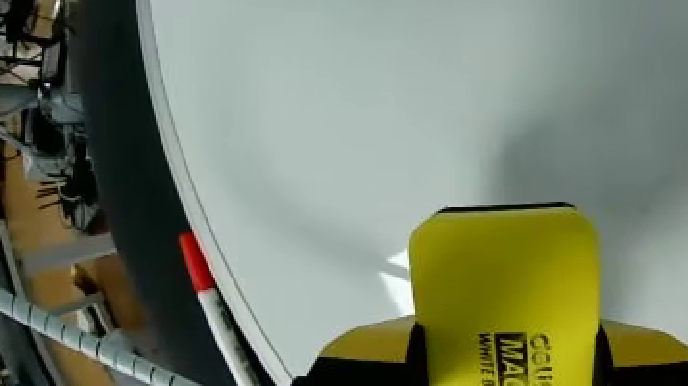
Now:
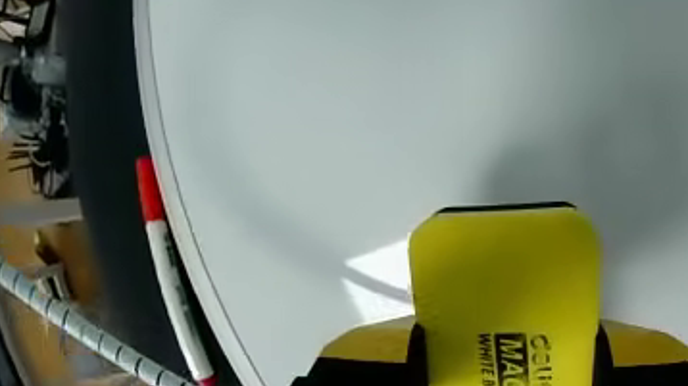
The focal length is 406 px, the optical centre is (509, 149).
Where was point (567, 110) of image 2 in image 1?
[580, 120]
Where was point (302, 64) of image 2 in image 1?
[315, 86]
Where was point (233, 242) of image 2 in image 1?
[263, 260]
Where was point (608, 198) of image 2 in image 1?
[622, 205]
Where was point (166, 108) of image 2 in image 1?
[184, 134]
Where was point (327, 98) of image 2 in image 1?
[343, 119]
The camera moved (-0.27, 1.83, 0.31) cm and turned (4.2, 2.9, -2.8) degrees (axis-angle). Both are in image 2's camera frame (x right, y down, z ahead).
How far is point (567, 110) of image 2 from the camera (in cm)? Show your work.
Match in image 1: (580, 120)
Lens distortion: small
Corrected for the turn = (580, 120) rotated by (-4.2, -2.9, 2.8) degrees = (559, 153)
Parallax in y = 153 - 110 = 43 px
Pixels from centre = 153 - 149 = 4 px
Depth = (focal length * move down - pixels from centre * move ahead) / parallax = (406 * 1.83 - 4 * 0.31) / 43 = (742.98 - 1.24) / 43 = 741.74 / 43 = 17.2 cm
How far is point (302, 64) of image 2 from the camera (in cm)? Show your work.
Match in image 1: (315, 86)
Lens distortion: too large to triangulate
Depth by eye ≈ 17.3 cm
